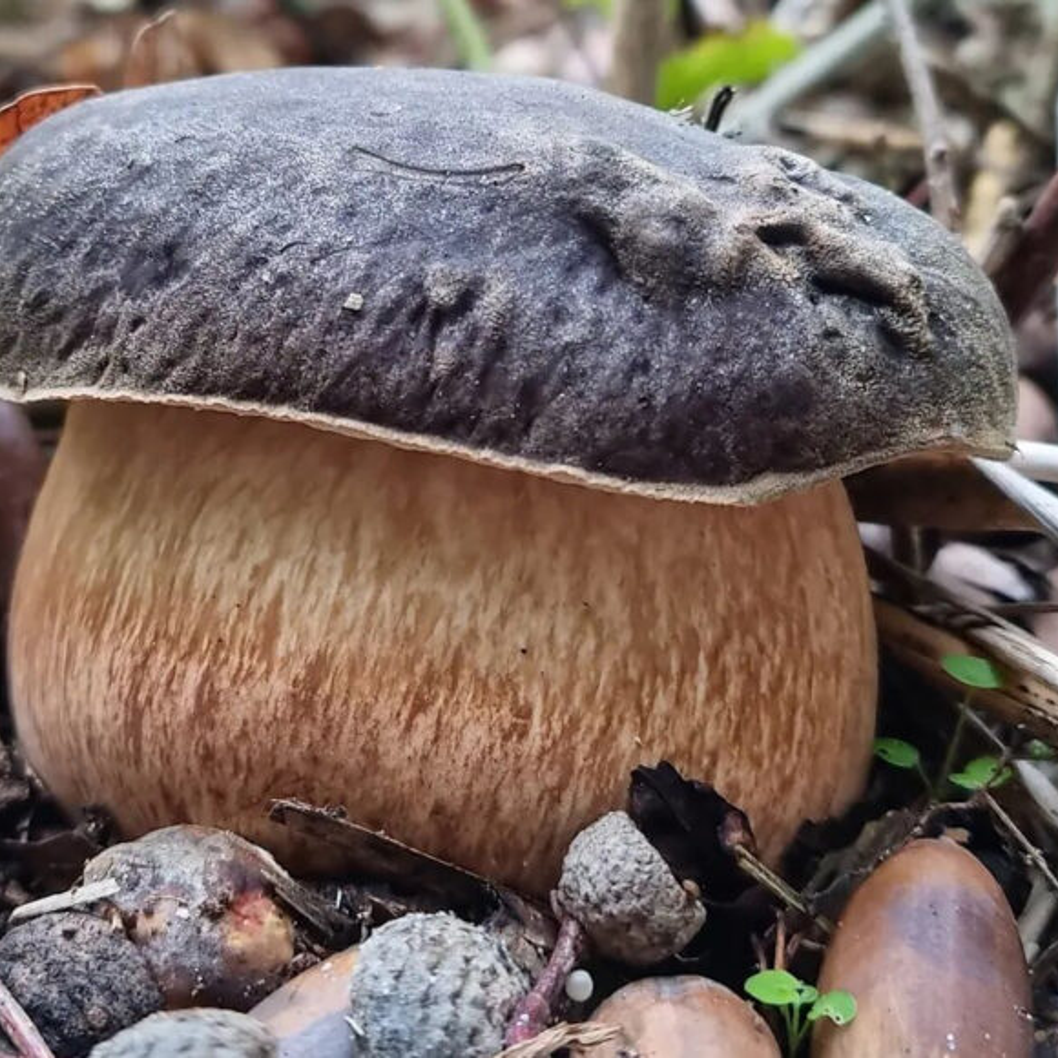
breadth of the acorn @ <199, 912> (cm)	1.8
the mushroom stem real-world length (cm)	7.5
sensor-to-dark brown mushroom cap @ <478, 280> distance (cm)	14.2
viewer distance to the mushroom stem (cm)	15.9
